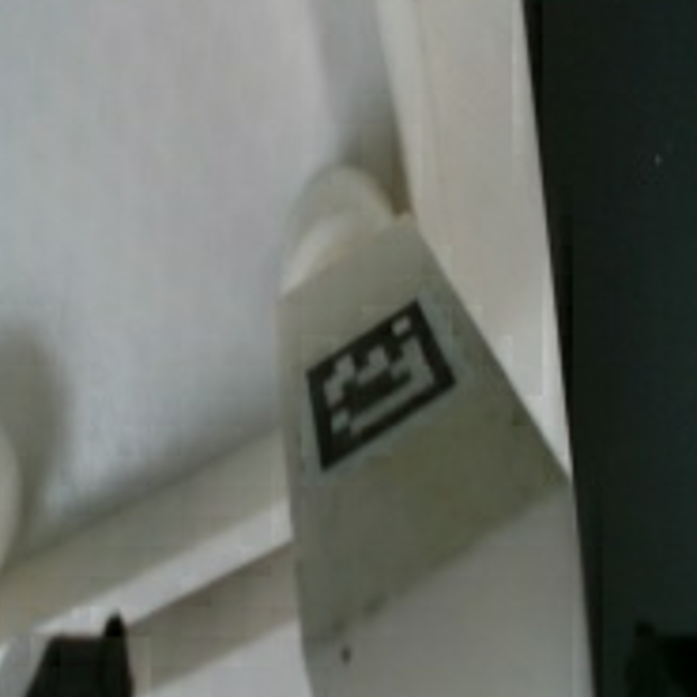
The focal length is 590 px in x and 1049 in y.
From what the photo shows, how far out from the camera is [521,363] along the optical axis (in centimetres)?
14.2

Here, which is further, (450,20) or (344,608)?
(450,20)

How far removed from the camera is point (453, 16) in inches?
4.92

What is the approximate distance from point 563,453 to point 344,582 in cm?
9.0

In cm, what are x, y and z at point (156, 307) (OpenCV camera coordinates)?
(-5.3, -0.6, 16.3)

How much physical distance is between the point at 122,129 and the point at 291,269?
0.048m

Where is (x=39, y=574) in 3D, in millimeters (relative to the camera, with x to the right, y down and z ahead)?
(-91, 37, 173)

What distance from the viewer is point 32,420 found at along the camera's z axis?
0.167m

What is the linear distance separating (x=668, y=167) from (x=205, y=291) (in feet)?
0.420

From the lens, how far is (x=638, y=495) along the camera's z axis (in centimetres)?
18.6

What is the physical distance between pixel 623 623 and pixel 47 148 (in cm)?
19.0

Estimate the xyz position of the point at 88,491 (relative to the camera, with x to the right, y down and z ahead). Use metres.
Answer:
(-0.076, 0.024, 0.173)

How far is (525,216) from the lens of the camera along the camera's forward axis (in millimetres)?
135

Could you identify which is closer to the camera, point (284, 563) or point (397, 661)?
point (397, 661)

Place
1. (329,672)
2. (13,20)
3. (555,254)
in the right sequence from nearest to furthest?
1. (329,672)
2. (13,20)
3. (555,254)

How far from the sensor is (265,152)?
6.13 inches

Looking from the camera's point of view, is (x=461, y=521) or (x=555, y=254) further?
(x=555, y=254)

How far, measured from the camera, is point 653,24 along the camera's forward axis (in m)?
0.156

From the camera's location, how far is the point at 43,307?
161 millimetres

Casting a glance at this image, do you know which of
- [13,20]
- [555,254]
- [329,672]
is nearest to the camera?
[329,672]

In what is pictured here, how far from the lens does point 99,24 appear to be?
14.7 centimetres

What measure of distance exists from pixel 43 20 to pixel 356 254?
0.085 meters
